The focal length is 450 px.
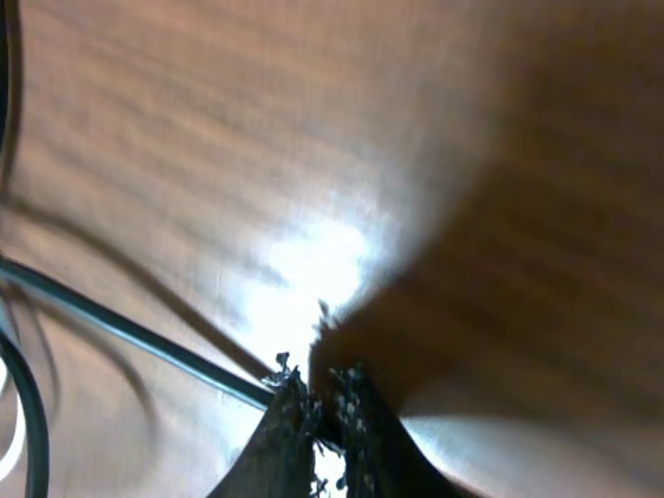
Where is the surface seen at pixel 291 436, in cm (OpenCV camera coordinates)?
(-0.7, 3.1, 7.3)

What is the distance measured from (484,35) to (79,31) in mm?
81

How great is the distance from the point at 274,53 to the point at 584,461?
0.309 ft

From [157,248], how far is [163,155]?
0.022 metres

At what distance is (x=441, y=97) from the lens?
73 mm

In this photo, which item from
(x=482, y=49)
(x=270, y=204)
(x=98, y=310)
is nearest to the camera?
(x=482, y=49)

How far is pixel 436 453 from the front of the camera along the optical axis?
9.5 cm

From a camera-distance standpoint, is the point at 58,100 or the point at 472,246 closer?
the point at 472,246

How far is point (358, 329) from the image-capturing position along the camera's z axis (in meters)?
0.092

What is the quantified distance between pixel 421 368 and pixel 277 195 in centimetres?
4.5

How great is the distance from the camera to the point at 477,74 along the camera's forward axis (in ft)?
0.231

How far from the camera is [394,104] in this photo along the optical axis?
76 millimetres

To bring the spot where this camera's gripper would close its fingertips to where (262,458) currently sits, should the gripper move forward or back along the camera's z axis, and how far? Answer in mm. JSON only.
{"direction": "back", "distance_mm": 30}

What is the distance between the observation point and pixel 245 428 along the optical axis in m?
0.111

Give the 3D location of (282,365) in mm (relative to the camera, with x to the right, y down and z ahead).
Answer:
(-11, 26, 101)

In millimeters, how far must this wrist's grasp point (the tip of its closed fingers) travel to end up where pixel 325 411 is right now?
6

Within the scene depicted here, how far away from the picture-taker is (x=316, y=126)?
0.268ft

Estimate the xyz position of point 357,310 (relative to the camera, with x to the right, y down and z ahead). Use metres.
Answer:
(0.005, 0.012, 0.090)

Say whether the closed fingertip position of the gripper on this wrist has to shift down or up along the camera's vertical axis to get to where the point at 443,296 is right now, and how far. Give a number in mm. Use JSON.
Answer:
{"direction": "up", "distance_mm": 26}

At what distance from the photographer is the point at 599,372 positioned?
7.9cm

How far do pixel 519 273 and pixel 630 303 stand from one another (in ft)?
0.057

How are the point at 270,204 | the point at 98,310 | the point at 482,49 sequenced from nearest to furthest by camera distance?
1. the point at 482,49
2. the point at 270,204
3. the point at 98,310

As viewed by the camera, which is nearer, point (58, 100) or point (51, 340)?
point (58, 100)

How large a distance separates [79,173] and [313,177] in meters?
0.059

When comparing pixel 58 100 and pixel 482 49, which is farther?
pixel 58 100

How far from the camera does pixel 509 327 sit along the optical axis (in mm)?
81

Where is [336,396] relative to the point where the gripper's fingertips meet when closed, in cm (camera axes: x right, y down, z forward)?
(0.4, -0.3, 0.2)
